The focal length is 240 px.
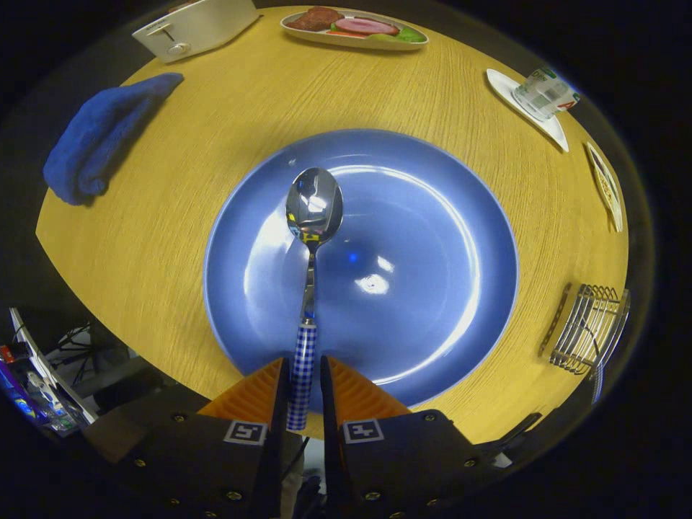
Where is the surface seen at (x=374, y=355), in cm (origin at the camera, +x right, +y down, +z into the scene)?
(2.2, 7.5, 15.1)

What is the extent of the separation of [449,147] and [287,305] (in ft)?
0.620

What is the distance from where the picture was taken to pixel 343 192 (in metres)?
0.148

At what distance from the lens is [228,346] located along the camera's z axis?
12.0cm

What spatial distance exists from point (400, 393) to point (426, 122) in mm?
244

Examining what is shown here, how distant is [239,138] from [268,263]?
0.121 m

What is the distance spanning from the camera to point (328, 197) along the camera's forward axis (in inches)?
5.18

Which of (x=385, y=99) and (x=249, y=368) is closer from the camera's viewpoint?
(x=249, y=368)

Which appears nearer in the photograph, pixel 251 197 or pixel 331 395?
pixel 331 395

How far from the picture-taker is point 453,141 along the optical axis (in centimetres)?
16.2

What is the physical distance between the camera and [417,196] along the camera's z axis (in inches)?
5.97

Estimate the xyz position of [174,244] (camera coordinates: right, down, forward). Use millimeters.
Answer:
(-131, -16, 148)

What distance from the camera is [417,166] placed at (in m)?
0.146

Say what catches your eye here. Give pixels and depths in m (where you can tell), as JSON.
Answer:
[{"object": "white saucer", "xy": [506, 89]}, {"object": "wire cutlery holder", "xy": [587, 328]}, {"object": "folded blue cloth", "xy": [104, 138]}, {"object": "big blue plate", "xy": [418, 303], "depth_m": 0.154}, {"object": "round wooden table", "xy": [158, 245], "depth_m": 0.147}, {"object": "white toaster", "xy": [194, 27]}]

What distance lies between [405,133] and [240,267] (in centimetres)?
16.9

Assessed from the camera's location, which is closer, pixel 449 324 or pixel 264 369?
pixel 264 369

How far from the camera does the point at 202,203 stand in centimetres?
15.0

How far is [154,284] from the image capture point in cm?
14.5
